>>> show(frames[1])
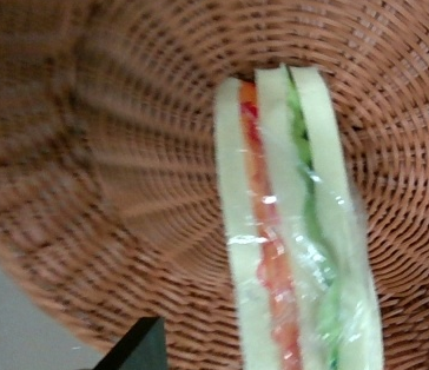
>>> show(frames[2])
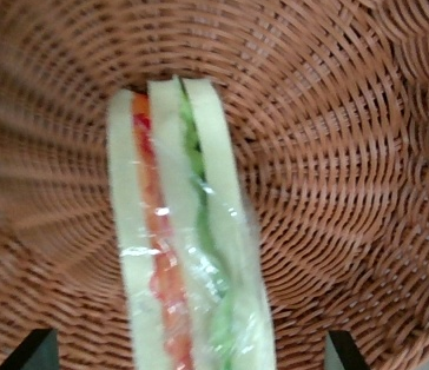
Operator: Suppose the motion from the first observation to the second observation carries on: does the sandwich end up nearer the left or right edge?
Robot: Left.
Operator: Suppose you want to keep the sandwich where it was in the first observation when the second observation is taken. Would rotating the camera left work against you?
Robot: No.
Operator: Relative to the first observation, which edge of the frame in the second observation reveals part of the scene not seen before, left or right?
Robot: Right.
